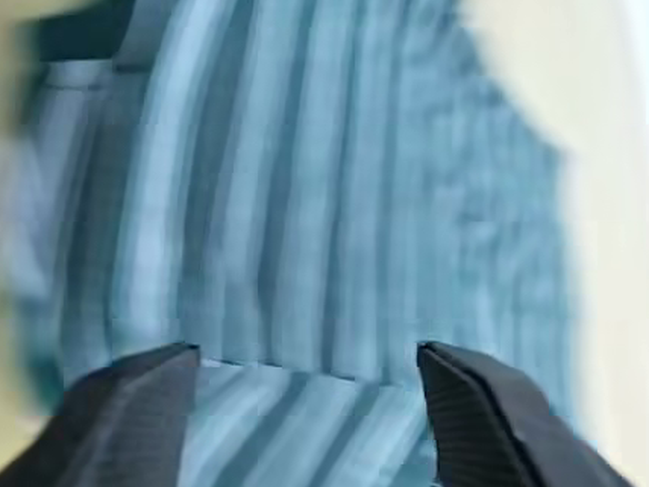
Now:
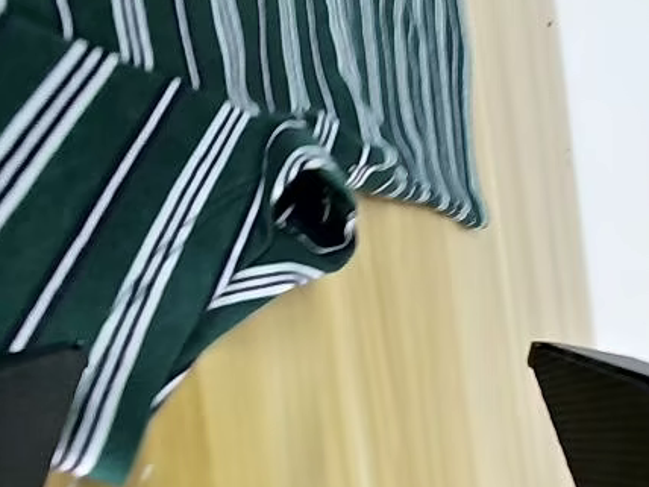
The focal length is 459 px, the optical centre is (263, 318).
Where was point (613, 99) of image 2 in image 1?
out of view
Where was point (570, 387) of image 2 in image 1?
on the gripper
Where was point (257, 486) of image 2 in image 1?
out of view
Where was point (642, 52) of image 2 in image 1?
out of view
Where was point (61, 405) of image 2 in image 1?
on the gripper
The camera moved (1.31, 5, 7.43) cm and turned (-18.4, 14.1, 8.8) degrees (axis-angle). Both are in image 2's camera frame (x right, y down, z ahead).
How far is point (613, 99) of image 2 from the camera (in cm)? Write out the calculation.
Same point in image 1: out of view, so can't triangulate
Estimated depth ≈ 54.0 cm
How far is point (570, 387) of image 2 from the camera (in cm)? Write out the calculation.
Same point in image 1: it moves with the camera, so can't triangulate
Estimated depth ≈ 8.1 cm
